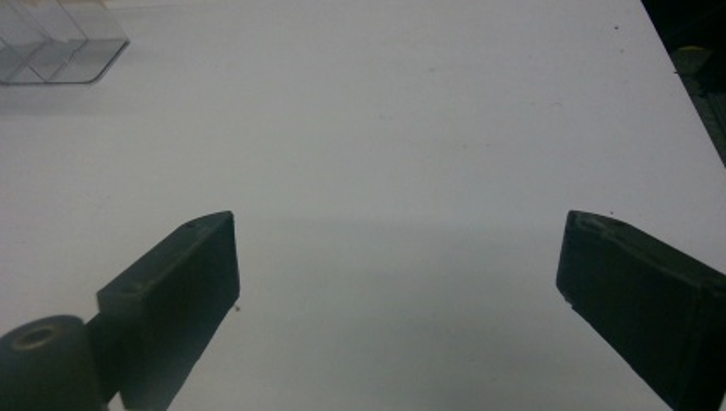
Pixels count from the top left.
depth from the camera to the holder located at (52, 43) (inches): 12.0
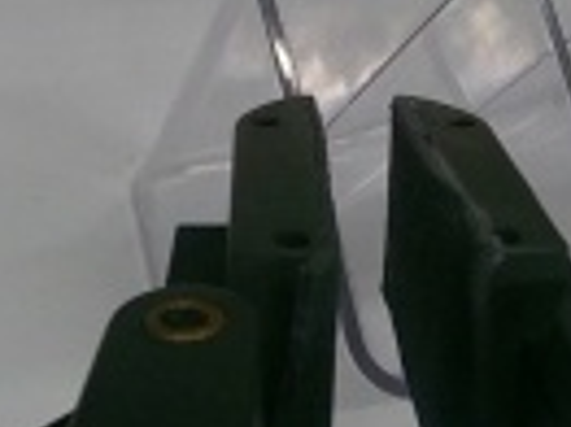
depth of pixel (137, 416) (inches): 2.6
